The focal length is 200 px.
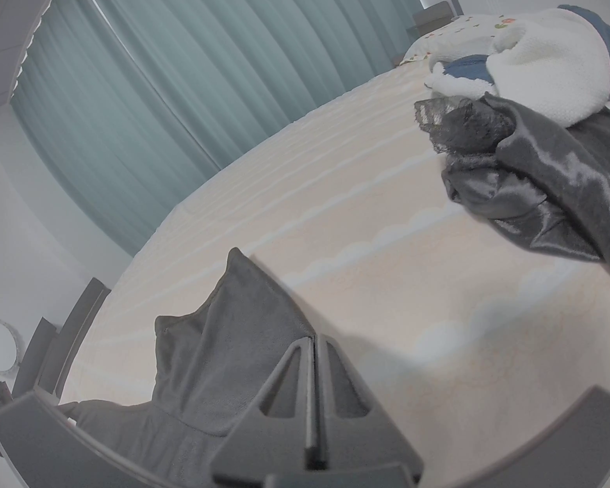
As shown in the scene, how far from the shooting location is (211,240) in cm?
33.3

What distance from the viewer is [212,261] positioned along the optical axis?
27.2 centimetres

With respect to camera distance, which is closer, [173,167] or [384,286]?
[384,286]

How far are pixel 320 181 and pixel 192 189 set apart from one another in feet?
5.069

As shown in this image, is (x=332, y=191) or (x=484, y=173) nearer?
(x=484, y=173)

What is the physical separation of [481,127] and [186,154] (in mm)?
1627

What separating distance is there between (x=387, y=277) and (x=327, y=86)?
132.7 cm

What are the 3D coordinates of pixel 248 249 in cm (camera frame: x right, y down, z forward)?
(-6.8, 0.7, 23.7)

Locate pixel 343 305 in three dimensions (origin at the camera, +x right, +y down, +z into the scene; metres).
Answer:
(0.024, 0.038, 0.121)

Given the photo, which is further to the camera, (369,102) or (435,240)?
(369,102)

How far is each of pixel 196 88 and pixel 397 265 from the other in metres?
1.500

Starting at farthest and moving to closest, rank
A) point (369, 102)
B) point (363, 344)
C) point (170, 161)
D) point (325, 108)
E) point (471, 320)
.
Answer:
point (170, 161) > point (325, 108) > point (369, 102) > point (363, 344) > point (471, 320)

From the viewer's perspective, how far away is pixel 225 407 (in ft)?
0.334

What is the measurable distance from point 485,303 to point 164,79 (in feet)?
5.508

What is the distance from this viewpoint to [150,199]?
1500mm

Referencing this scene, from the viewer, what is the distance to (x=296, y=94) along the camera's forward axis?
1043 millimetres

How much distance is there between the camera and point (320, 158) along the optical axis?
12.35 inches

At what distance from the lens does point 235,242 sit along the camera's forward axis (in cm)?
26.9

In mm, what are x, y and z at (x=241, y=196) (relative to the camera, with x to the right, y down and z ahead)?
(-134, -100, 411)

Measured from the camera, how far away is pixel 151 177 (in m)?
1.356

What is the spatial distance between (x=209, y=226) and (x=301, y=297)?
13.08 inches

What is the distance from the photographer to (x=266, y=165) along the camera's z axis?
1.604 ft

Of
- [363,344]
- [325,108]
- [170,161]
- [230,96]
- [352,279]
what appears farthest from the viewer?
[170,161]
